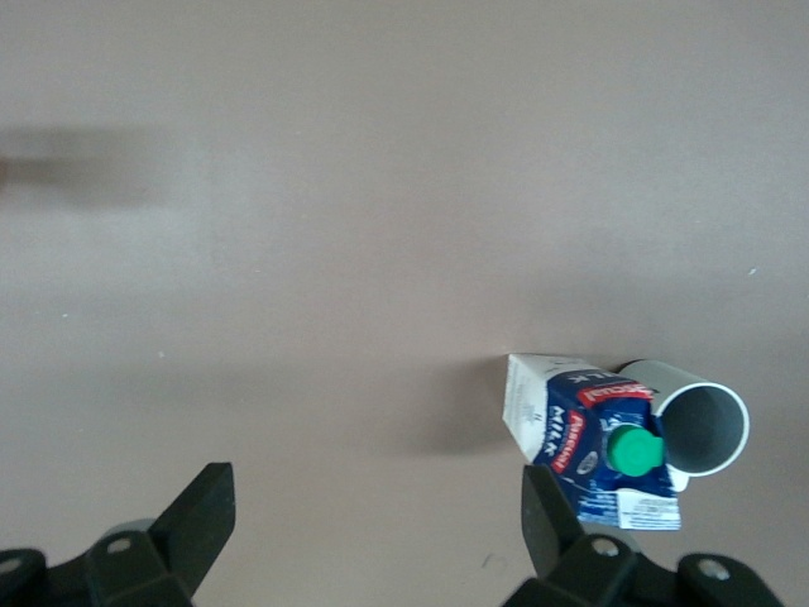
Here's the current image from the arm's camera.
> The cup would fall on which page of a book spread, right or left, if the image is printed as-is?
right
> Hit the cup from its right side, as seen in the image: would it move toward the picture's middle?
yes
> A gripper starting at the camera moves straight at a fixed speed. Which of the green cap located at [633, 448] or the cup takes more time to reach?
the cup
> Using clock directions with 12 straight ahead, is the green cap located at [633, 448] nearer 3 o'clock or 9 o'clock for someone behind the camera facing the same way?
3 o'clock
